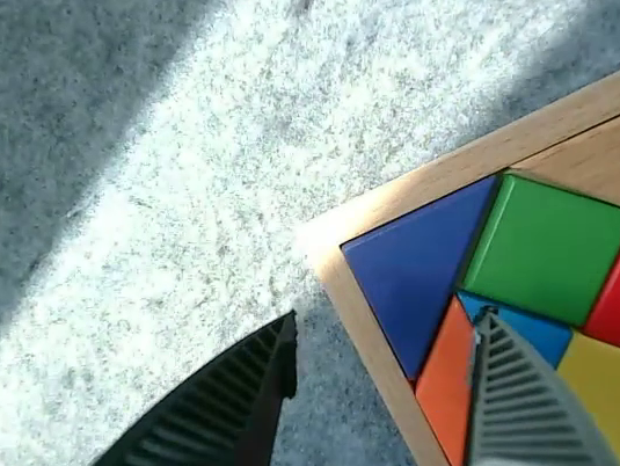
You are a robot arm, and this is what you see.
the bare wood triangle at (617,154) range from camera: 13.6 centimetres
less depth (the green square at (547,247) vs pixel (482,406)): Pixel (482,406)
camera range to the blue triangle at (420,263): 15.2 centimetres
